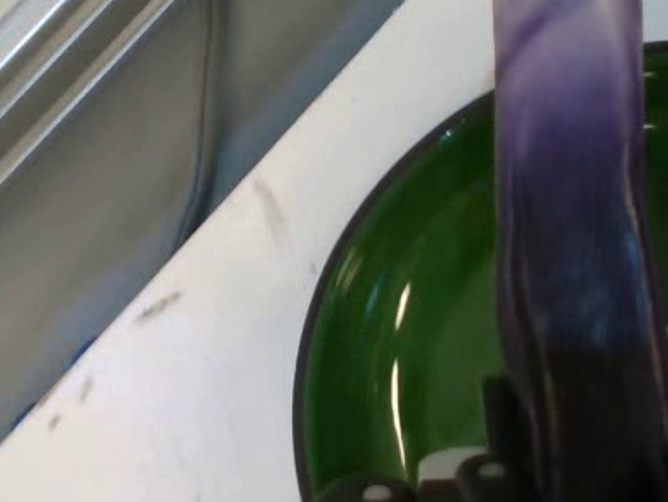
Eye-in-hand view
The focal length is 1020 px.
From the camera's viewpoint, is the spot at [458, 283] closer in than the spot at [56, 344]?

yes

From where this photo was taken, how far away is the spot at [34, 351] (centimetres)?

approx. 57.1cm

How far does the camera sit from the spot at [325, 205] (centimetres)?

approx. 37.2cm

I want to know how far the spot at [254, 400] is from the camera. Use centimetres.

approx. 35.6cm

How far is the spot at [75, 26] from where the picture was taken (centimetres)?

approx. 43.2cm

